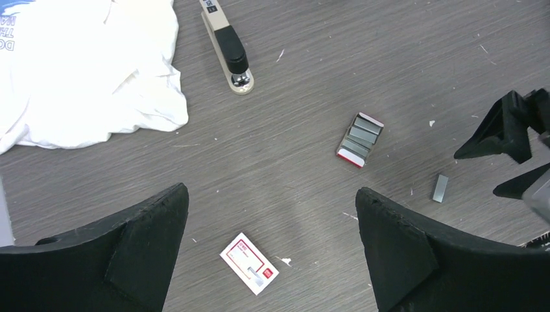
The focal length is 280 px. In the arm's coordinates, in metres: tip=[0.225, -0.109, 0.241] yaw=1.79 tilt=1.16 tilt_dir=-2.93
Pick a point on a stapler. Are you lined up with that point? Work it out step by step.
Stapler: pixel (226, 41)
Going straight down, the gripper lands at: (272, 219)
Error right in the picture ≈ -0.059 m
Error up in the picture ≈ 0.216 m
Picture right, in the arm's axes = (cos(yaw), sin(yaw)) = (cos(1.79), sin(1.79)) = (-0.217, 0.976)
Picture up, in the arm's axes = (-sin(yaw), cos(yaw)) = (-0.976, -0.217)
Move = error right * picture right + error up * picture up = -0.059 * (-0.217, 0.976) + 0.216 * (-0.976, -0.217) = (-0.198, -0.104) m
Goal = tip + move = (0.225, -0.109) + (-0.198, -0.104) = (0.027, -0.213) m
Length of the move = sqrt((-0.198)^2 + (-0.104)^2) = 0.224 m
Lined up (within 0.02 m)? 0.224 >= 0.02, so no
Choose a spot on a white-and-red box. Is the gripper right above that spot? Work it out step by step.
White-and-red box: pixel (241, 255)
Going straight down, the gripper lands at: (272, 219)
Error right in the picture ≈ -0.038 m
Error up in the picture ≈ -0.044 m
Picture right, in the arm's axes = (cos(yaw), sin(yaw)) = (cos(1.79), sin(1.79)) = (-0.217, 0.976)
Picture up, in the arm's axes = (-sin(yaw), cos(yaw)) = (-0.976, -0.217)
Move = error right * picture right + error up * picture up = -0.038 * (-0.217, 0.976) + (-0.044) * (-0.976, -0.217) = (0.051, -0.028) m
Goal = tip + move = (0.225, -0.109) + (0.051, -0.028) = (0.276, -0.137) m
Length of the move = sqrt(0.051^2 + (-0.028)^2) = 0.058 m
Lined up (within 0.02 m)? 0.058 >= 0.02, so no
